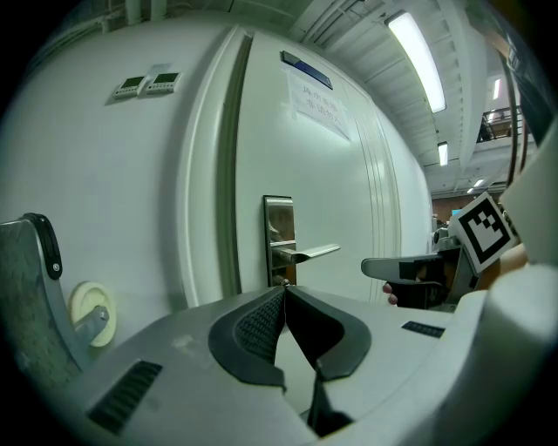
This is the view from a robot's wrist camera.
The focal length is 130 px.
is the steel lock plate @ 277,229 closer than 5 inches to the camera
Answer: No
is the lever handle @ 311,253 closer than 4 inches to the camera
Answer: No
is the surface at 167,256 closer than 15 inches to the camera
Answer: Yes
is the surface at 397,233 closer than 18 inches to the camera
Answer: No
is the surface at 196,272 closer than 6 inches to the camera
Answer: No
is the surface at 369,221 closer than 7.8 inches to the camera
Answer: No
